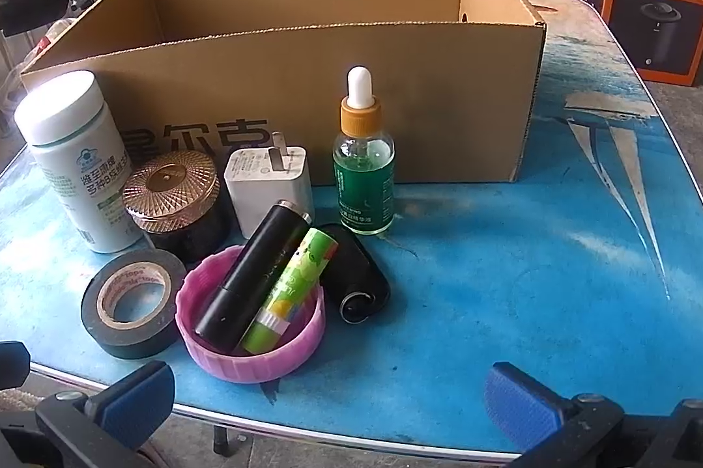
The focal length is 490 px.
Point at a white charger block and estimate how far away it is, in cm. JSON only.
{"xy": [257, 185], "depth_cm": 25.6}
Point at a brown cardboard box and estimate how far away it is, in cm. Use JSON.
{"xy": [229, 47], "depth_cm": 23.6}
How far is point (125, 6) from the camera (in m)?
0.363
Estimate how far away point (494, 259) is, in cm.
26.4
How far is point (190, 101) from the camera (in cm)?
26.4
